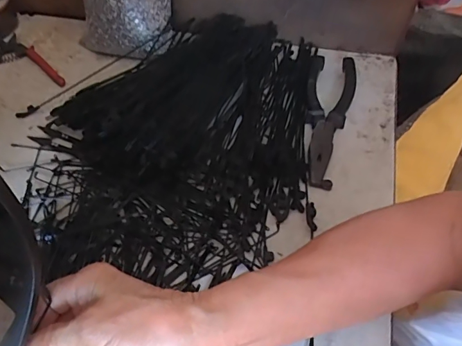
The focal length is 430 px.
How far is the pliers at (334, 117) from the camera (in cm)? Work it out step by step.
Opposite edges: (344, 57), (316, 188)
Actual span across the line of sight ≈ 14.1 cm
Span in the image = √((344 - 316)² + (188 - 57)²) = 134 px
Distance from the camera = focal length · actual span / span in the image = 430 · 14.1 / 134 = 45.2 cm
